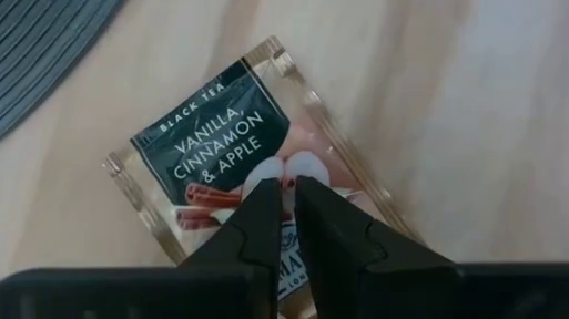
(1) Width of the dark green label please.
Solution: approximately 1.1 inches
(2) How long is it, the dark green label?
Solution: approximately 1.6 inches
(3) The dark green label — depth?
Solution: approximately 4.2 inches
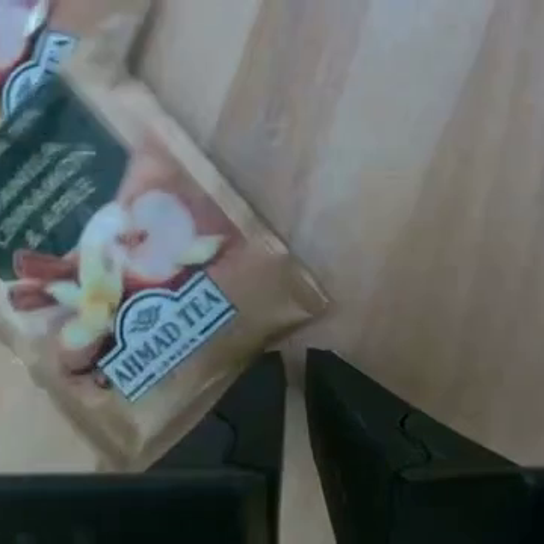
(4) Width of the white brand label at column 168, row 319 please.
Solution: approximately 0.7 inches
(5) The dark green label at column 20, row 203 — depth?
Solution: approximately 4.5 inches
